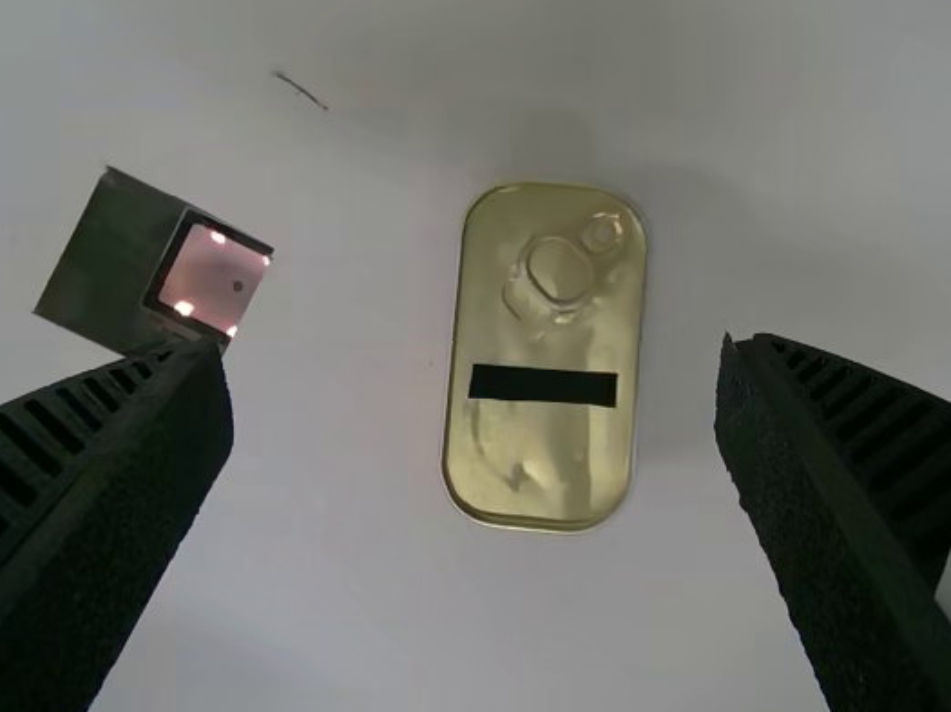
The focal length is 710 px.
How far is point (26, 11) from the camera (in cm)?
27.0
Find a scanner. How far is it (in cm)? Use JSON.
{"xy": [209, 276], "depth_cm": 26.6}
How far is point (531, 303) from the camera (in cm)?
26.2
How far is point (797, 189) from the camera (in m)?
0.270
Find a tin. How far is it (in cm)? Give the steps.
Position in the image: (546, 450)
Edges: (532, 530), (558, 185)
Apparent size = √((558 - 532)² + (530 - 185)²) = 346 px
Real size ≈ 12.7 cm
Distance = focal length × real size / apparent size = 710 × 12.7 / 346 = 26.1 cm
